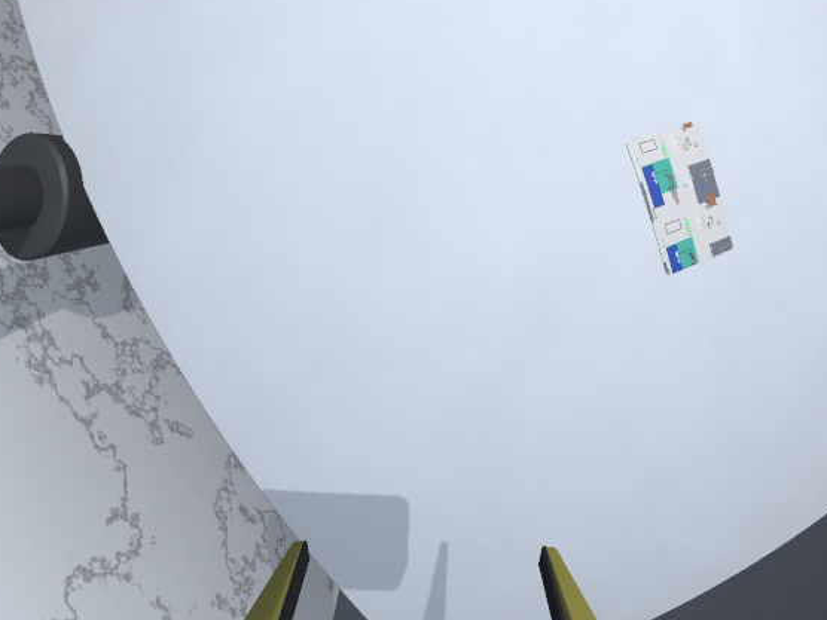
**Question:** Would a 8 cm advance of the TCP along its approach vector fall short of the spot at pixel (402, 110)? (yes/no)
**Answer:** yes

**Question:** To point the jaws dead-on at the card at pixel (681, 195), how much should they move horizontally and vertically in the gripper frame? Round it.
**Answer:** right 16 cm, up 9 cm

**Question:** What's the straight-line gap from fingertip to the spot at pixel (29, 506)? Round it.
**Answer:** 35 cm

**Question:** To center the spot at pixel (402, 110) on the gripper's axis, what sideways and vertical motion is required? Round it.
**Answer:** left 2 cm, up 13 cm

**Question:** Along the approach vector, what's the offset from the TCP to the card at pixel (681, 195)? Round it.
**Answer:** 18 cm

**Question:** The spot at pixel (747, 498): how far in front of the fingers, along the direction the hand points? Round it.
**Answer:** 17 cm

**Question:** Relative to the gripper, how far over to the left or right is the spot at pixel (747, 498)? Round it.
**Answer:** right 26 cm

